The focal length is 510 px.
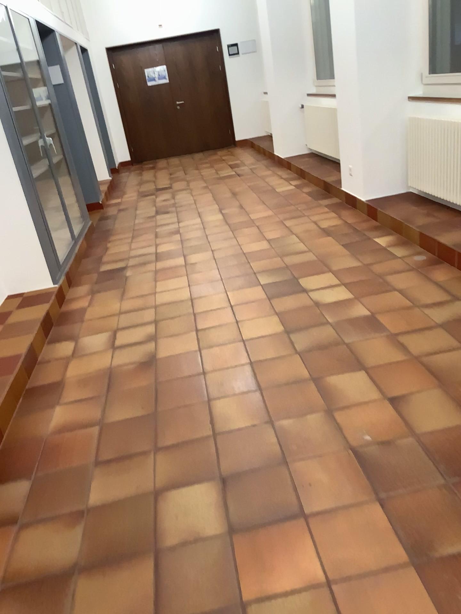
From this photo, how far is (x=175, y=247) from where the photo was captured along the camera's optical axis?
15.1 ft

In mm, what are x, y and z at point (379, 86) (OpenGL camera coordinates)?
(1286, 1837, -4387)

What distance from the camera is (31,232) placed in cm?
375

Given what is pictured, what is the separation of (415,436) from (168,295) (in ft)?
6.94

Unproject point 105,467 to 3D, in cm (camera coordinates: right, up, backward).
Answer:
(-49, -67, -204)

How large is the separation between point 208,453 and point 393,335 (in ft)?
3.93

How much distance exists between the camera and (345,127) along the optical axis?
184 inches

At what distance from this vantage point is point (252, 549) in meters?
1.59

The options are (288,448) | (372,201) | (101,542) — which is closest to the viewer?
(101,542)

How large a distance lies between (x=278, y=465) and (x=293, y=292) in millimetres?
1592

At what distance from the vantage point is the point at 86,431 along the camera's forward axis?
2289 mm

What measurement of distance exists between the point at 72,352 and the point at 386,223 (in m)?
2.72

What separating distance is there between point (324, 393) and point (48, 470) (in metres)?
1.21

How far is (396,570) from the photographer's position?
145 centimetres

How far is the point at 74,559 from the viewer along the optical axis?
1.65 meters

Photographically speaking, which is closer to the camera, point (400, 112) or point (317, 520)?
point (317, 520)

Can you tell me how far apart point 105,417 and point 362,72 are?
360cm

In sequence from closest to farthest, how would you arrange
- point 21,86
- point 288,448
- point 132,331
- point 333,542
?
point 333,542
point 288,448
point 132,331
point 21,86

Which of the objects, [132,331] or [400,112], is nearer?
[132,331]

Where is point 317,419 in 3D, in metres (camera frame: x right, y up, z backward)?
(0.36, -0.49, -2.10)

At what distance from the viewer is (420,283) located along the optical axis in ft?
10.4

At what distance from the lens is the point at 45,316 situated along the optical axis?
3451mm

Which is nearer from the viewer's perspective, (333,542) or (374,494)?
(333,542)
